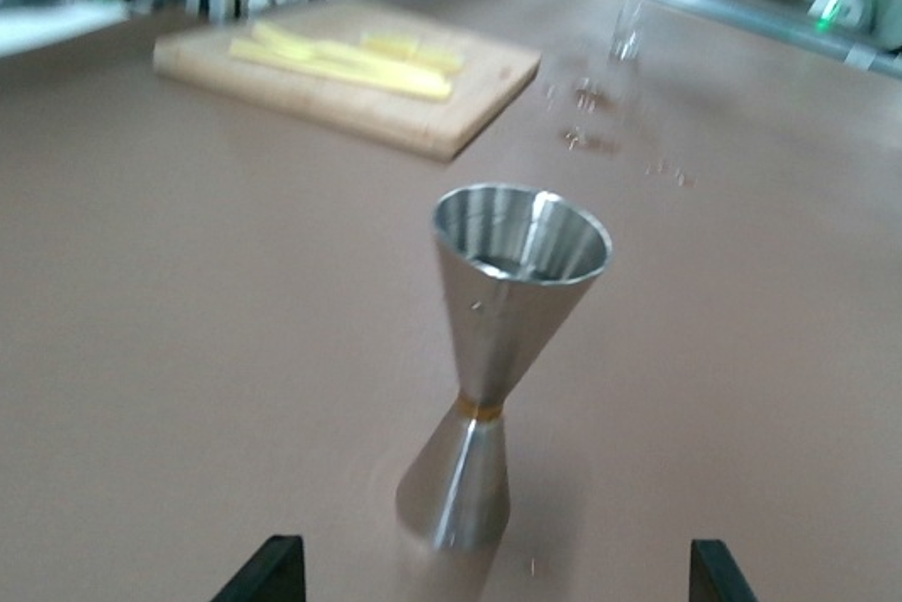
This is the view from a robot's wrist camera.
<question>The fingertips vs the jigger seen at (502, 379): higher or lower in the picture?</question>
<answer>lower</answer>
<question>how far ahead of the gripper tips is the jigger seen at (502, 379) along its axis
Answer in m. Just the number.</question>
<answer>0.025</answer>
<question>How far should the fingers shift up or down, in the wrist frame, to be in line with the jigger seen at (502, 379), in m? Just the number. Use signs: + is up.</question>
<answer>0.039</answer>
